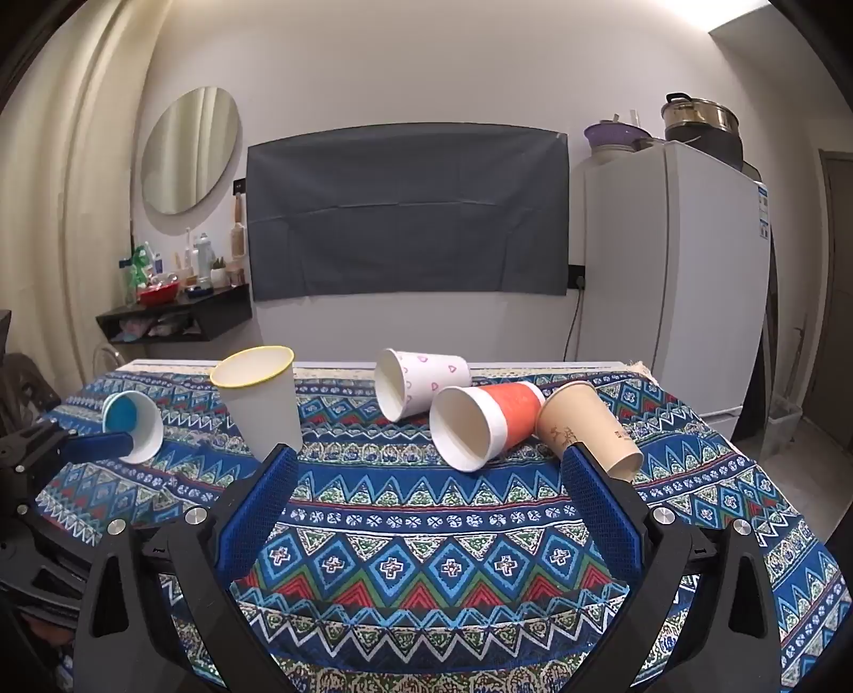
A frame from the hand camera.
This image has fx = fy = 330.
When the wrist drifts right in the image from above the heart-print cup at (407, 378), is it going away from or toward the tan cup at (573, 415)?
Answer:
toward
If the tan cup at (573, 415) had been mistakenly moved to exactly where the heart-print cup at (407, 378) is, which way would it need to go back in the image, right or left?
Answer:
right
